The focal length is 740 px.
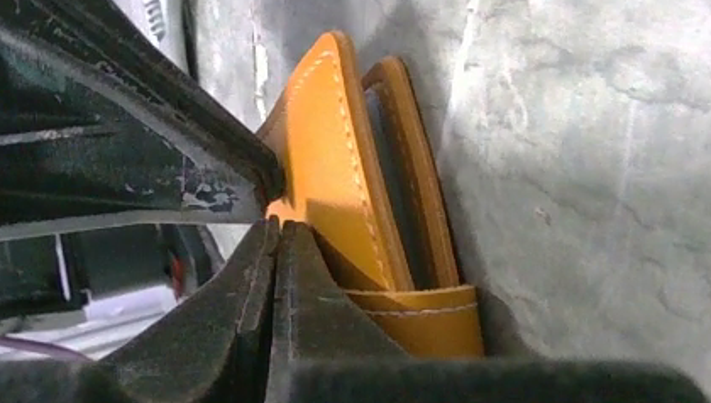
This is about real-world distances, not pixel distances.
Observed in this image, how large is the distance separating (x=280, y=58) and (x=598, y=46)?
0.120 metres

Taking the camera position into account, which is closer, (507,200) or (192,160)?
(507,200)

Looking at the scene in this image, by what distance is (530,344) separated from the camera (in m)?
0.107

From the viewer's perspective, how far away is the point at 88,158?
0.161 meters

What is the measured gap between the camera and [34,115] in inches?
6.17

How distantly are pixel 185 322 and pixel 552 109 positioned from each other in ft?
0.169

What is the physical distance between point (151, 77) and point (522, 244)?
0.280 feet

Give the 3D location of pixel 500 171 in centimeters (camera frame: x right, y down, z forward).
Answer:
(2.0, -0.4, 10.3)

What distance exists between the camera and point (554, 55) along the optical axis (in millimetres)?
86

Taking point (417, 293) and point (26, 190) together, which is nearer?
point (417, 293)

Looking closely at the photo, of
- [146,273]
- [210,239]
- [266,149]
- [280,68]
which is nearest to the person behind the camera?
[266,149]

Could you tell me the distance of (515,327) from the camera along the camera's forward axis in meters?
0.109

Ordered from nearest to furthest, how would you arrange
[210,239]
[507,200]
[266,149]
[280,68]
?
[507,200] < [266,149] < [280,68] < [210,239]

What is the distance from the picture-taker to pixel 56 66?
142 mm

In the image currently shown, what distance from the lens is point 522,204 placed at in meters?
0.100

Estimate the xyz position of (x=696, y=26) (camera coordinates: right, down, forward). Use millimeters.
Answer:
(31, -16, 67)

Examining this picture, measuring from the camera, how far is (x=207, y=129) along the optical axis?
152 millimetres

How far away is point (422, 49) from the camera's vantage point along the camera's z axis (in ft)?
0.376

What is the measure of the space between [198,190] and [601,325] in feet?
0.311

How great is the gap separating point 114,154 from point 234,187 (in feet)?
0.093

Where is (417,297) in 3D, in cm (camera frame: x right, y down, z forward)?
(0.9, 1.4, 11.2)
